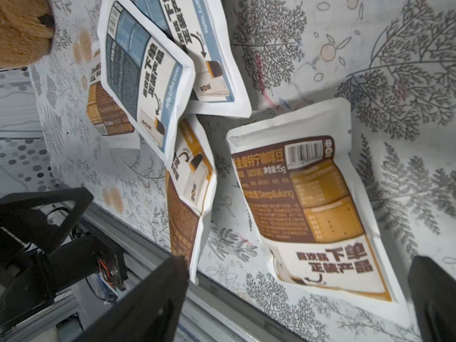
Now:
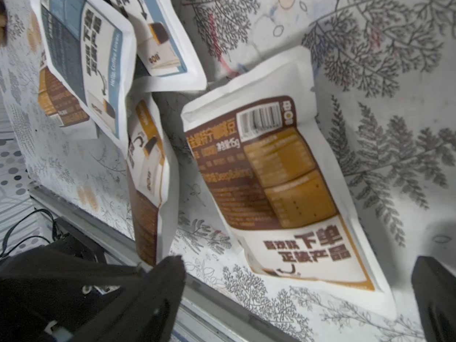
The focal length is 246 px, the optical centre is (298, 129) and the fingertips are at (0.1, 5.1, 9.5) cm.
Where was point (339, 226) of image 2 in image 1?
[365, 244]
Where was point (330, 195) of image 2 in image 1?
[359, 217]
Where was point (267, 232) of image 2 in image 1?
[301, 245]
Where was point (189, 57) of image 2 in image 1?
[237, 90]
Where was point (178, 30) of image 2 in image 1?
[232, 68]
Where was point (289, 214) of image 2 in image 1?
[323, 231]
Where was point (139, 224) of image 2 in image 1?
[179, 229]
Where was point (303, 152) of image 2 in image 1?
[339, 181]
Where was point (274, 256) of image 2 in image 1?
[304, 266]
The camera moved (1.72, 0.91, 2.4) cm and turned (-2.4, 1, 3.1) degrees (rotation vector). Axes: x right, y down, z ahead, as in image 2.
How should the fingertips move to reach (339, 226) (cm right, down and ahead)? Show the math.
Match in image 1: (365, 244)
Lens distortion: small
Corrected for the turn = (365, 244) rotated by (2.4, -1, -3.1) degrees = (365, 228)
Parallax in x = 365 - 339 = 26 px
Pixels from centre = 365 - 298 = 67 px
Depth = (focal length · move right - pixels from centre · move ahead) / parallax = (246 · 1.72 - 67 · 2.4) / 26 = (423.12 - 160.8) / 26 = 262.32 / 26 = 10.1 cm
Right of the camera ≈ 1.7 cm
Down from the camera ≈ 3.7 cm
Offset = (right, down, depth) - fingertips = (1.7, 3.7, 10.1) - (0.1, 5.1, 9.5) = (1.6, -1.4, 0.6) cm
Is that point where the fingertips would close? maybe
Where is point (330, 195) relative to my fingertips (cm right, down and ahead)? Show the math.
Match in image 1: (359, 217)
Lens distortion: small
Corrected for the turn = (359, 217) rotated by (2.4, -1, -3.1) degrees = (358, 202)
Parallax in x = 358 - 330 = 28 px
Pixels from centre = 358 - 298 = 60 px
Depth = (focal length · move right - pixels from centre · move ahead) / parallax = (246 · 1.72 - 60 · 2.4) / 28 = (423.12 - 144) / 28 = 279.12 / 28 = 10.0 cm
Right of the camera ≈ 1.3 cm
Down from the camera ≈ 2.5 cm
Offset = (right, down, depth) - fingertips = (1.3, 2.5, 10.0) - (0.1, 5.1, 9.5) = (1.2, -2.6, 0.5) cm
Is that point where the fingertips would close? no
